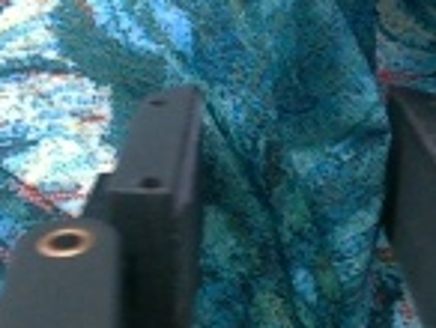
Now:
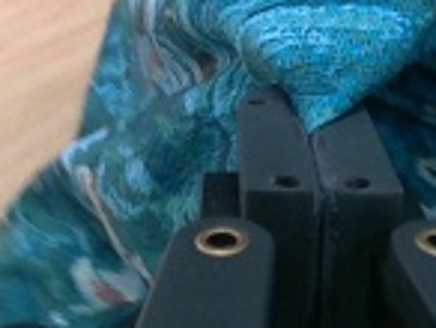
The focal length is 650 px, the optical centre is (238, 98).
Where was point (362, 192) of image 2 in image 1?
on the gripper
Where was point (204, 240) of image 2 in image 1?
on the gripper
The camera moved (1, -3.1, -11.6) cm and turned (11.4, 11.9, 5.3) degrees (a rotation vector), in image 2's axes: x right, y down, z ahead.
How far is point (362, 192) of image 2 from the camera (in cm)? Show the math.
In image 1: it moves with the camera, so can't triangulate
Depth by eye ≈ 8.2 cm
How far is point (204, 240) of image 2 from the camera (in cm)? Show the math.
In image 1: it moves with the camera, so can't triangulate
Depth by eye ≈ 7.3 cm
